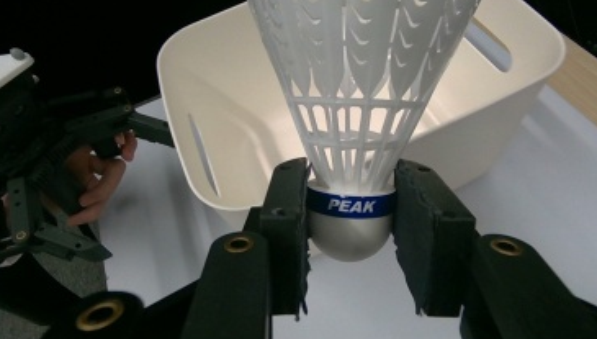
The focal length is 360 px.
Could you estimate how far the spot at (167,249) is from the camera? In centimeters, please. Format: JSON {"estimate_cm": 35}
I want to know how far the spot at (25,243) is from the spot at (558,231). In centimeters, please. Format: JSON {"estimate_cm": 40}
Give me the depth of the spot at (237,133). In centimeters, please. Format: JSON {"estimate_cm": 37}
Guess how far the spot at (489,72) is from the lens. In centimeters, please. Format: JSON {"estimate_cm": 30}
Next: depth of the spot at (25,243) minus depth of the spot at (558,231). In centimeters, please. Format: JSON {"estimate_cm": -8}
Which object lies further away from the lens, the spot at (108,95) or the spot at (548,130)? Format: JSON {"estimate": "spot at (548,130)"}
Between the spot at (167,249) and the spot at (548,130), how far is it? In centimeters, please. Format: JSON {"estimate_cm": 40}
